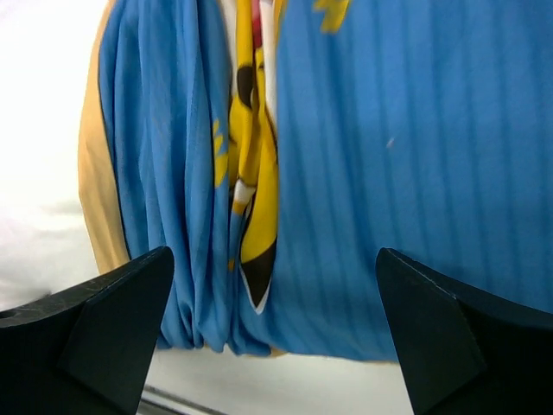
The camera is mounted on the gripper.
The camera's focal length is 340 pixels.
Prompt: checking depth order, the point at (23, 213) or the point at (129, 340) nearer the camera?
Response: point at (129, 340)

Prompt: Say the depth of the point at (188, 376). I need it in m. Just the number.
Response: 0.417

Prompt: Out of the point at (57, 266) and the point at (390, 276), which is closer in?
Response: point at (390, 276)

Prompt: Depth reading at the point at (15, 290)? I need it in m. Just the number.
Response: 0.496

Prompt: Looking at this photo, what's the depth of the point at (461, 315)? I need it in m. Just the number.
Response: 0.078

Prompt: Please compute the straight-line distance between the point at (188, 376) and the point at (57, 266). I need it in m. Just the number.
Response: 0.242

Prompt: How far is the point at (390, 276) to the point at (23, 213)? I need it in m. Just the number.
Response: 0.542

